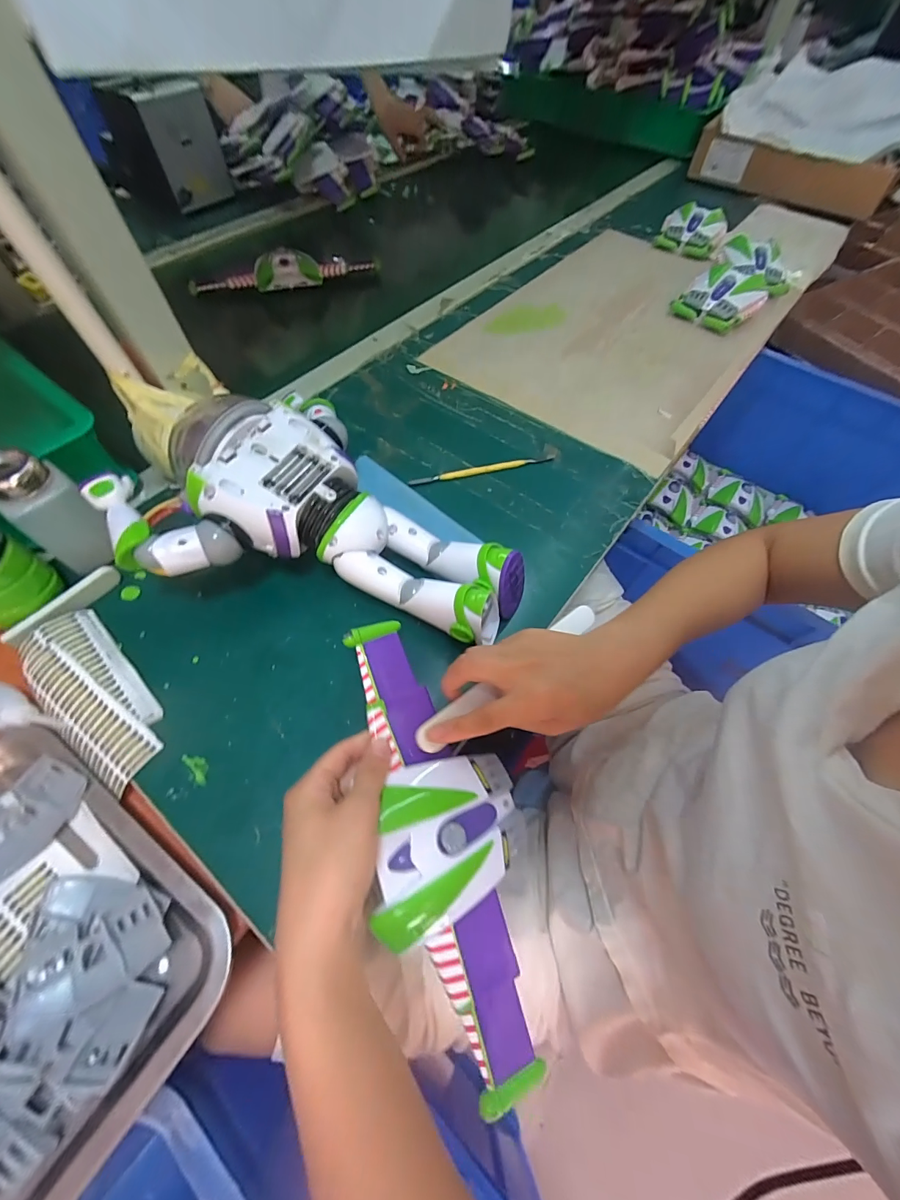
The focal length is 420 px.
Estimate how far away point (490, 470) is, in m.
0.461
